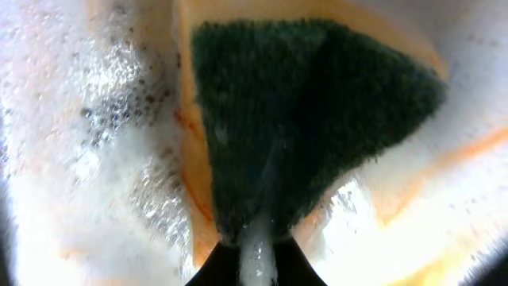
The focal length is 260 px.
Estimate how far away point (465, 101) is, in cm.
8.0
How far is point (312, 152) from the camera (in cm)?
8.7
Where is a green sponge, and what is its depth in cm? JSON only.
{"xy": [314, 98], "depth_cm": 8.0}
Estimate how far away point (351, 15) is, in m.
0.071
